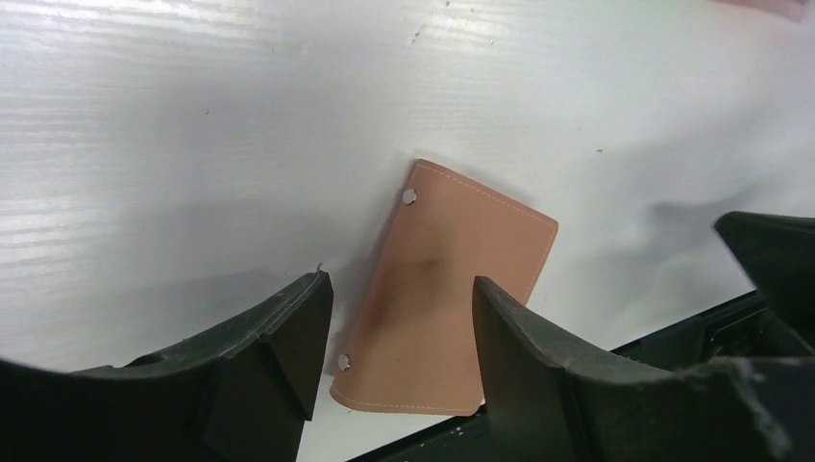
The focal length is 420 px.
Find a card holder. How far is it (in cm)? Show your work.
Location: (465, 235)
Edges: (401, 412), (489, 188)
Span in pixels = sqrt((489 - 401)^2 + (412 - 188)^2) = 241 px
True span: about 10.4 cm
Distance = focal length * true span / span in pixels = 420 * 10.4 / 241 = 18.1 cm
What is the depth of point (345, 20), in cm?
14.3
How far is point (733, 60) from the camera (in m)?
0.259
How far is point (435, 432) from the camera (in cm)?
23.5
